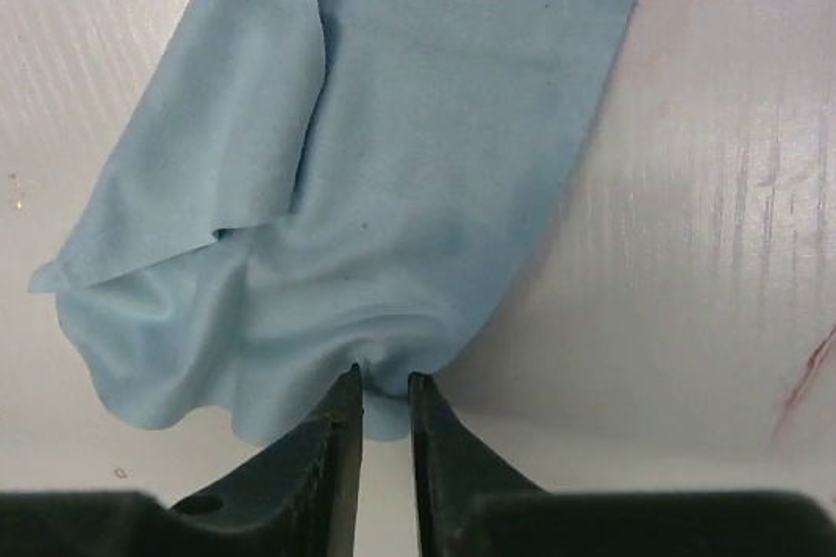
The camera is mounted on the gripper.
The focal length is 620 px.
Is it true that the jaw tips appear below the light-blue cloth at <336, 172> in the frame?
yes

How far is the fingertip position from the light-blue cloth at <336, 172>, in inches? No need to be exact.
2

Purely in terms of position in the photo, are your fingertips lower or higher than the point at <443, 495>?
higher

